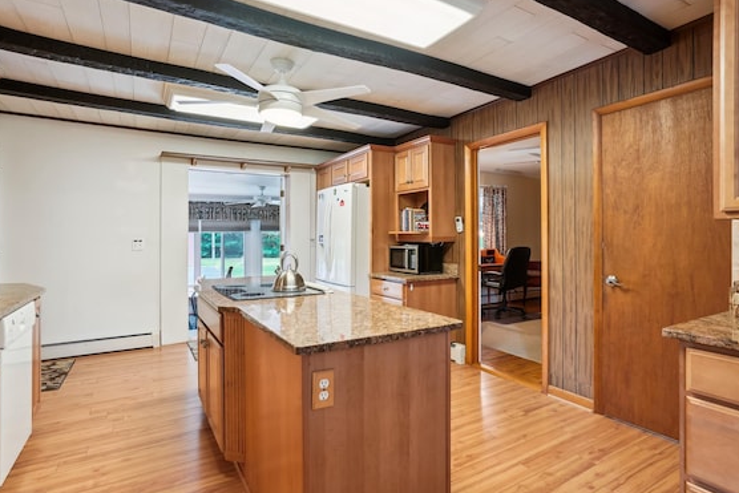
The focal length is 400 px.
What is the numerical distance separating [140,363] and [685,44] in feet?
16.0

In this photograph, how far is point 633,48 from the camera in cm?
232

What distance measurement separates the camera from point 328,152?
18.2 ft

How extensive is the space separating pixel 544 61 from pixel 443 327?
2175mm

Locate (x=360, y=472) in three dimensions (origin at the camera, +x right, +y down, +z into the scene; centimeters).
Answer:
(-3, 78, 138)

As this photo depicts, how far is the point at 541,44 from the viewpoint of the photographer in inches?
98.7

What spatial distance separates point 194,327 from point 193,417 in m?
3.28

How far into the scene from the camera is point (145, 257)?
451 centimetres

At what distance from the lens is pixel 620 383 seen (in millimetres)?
2606

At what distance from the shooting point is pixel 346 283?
14.9 feet

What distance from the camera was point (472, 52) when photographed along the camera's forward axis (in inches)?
103

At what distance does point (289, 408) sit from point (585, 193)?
248 cm

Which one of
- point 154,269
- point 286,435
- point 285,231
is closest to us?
point 286,435

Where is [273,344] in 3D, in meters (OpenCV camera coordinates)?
(-0.37, 0.38, 1.56)

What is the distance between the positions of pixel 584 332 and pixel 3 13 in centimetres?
396

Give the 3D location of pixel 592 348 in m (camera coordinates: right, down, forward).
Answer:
(1.55, 0.71, 2.77)

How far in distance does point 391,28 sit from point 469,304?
101 inches

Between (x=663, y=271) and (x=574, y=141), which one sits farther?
(x=574, y=141)

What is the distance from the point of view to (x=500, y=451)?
2.25 metres

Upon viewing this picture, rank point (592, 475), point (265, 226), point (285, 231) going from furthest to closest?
point (265, 226) > point (285, 231) > point (592, 475)

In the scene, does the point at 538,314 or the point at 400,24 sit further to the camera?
the point at 538,314

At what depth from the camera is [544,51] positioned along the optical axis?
8.51ft

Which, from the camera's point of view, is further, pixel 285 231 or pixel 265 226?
pixel 265 226
